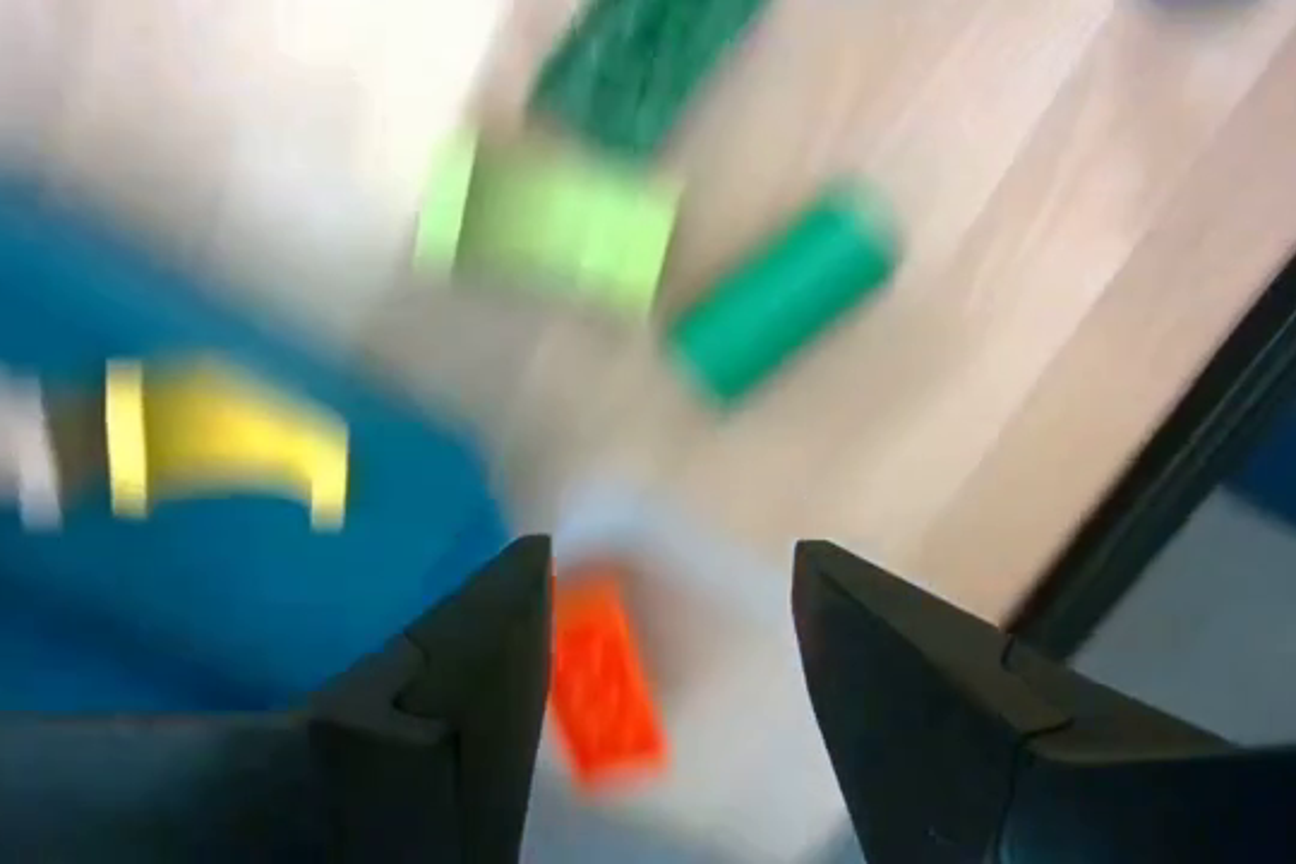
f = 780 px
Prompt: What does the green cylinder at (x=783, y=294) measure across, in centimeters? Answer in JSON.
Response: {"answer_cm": 2.8}

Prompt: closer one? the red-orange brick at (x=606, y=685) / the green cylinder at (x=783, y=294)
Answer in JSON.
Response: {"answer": "green cylinder"}

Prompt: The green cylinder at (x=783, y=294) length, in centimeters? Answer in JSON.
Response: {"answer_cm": 6.1}

